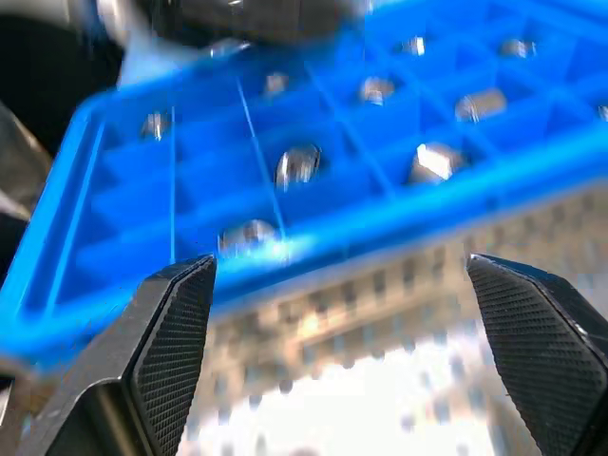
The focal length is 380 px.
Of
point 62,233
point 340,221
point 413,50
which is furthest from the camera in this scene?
point 413,50

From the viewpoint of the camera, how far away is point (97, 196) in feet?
0.700

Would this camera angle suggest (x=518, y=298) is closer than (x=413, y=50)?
Yes

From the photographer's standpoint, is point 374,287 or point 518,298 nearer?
point 518,298

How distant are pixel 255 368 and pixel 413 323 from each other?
0.230ft

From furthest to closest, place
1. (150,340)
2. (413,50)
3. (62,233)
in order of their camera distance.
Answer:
(413,50) → (62,233) → (150,340)

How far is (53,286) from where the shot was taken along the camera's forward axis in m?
0.160

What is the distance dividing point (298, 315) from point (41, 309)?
0.347 ft

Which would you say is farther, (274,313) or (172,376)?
(274,313)

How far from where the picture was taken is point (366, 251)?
14.4 cm

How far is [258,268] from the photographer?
0.134 meters

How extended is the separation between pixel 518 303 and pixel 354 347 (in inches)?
3.42

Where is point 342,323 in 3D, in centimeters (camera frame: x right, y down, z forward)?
(1.9, 4.1, 16.2)

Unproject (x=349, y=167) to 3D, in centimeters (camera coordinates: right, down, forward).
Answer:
(2.5, -3.0, 18.8)

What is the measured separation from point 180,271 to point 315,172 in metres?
0.126

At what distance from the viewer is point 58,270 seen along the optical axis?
0.543 ft

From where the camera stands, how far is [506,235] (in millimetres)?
158

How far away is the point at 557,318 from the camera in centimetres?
6.8

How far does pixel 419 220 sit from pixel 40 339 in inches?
5.61

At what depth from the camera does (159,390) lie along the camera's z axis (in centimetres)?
6.6

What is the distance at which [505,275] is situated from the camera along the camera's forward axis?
8.6 centimetres

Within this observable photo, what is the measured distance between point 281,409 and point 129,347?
0.106 m

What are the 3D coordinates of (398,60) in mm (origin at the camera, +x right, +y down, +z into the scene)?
(66, -112, 247)
